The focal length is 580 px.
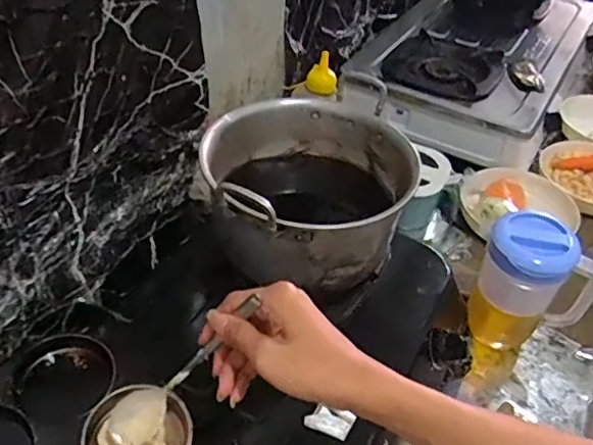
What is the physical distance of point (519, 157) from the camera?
0.979 meters

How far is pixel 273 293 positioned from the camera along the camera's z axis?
1.359 ft

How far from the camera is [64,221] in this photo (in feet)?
1.989

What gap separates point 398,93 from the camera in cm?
102.3

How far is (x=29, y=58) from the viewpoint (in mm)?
503

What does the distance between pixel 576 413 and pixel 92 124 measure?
656 mm

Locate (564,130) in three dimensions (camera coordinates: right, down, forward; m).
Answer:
(0.518, -0.178, 1.111)

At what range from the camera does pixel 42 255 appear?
592 millimetres

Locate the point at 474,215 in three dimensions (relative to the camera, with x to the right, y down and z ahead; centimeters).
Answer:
(28.1, -1.0, 91.2)

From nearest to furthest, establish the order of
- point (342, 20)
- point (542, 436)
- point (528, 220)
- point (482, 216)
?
point (542, 436), point (528, 220), point (482, 216), point (342, 20)

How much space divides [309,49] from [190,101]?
0.365 meters

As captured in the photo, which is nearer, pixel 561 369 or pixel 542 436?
pixel 542 436

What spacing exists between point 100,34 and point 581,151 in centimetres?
83.8

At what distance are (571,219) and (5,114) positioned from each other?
2.738 ft

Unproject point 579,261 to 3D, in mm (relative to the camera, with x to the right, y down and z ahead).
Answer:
(330, 46, 671)

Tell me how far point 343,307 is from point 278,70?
438 mm

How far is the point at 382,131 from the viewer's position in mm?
675

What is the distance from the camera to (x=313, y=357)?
0.387m

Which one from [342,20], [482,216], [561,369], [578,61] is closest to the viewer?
[561,369]

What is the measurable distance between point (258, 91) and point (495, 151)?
16.56 inches

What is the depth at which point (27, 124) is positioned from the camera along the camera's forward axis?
0.522m

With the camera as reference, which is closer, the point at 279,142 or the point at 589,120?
the point at 279,142

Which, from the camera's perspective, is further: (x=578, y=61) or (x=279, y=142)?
(x=578, y=61)
